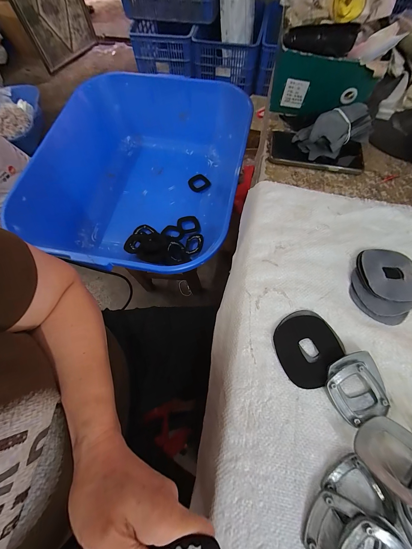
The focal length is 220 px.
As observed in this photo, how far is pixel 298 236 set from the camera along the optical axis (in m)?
0.33

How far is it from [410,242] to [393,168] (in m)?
0.16

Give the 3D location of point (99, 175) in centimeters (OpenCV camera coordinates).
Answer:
(-34.6, -32.4, 71.8)

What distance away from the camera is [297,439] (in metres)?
0.24

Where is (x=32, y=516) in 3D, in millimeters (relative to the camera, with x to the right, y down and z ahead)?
(-150, 209, 190)

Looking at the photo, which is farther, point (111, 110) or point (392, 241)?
point (111, 110)

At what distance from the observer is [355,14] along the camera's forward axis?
0.39 meters

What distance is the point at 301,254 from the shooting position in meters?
0.32

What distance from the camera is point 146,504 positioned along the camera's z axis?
0.504 ft

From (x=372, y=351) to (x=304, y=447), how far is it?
0.14m

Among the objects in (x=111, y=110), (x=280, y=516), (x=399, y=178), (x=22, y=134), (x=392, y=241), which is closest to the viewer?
(x=280, y=516)

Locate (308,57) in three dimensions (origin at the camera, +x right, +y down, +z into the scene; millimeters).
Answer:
(174, -367, 372)

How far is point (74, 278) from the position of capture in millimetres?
250

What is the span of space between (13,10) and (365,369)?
8.633ft

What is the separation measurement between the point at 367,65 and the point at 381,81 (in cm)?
13.1

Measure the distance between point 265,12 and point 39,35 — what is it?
1.66 meters

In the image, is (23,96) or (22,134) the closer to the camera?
(22,134)

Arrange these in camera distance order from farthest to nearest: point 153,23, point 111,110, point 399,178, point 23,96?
point 153,23
point 23,96
point 111,110
point 399,178

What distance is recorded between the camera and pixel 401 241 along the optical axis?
1.096ft

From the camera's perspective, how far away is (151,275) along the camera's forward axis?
0.89 meters

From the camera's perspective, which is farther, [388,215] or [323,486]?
[388,215]

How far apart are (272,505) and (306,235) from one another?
32.4 centimetres

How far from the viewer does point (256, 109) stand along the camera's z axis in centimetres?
109.5
